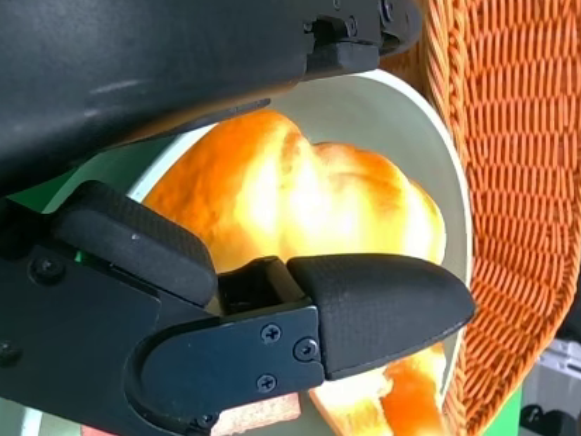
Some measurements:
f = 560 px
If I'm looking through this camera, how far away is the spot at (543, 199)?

About 15.4 inches

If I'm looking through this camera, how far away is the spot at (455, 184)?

About 7.3 inches

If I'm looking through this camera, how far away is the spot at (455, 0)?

About 8.4 inches

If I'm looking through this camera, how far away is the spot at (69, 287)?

About 2.7 inches

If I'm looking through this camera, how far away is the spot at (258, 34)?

About 2.7 inches

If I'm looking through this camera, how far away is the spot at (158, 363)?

About 3.0 inches

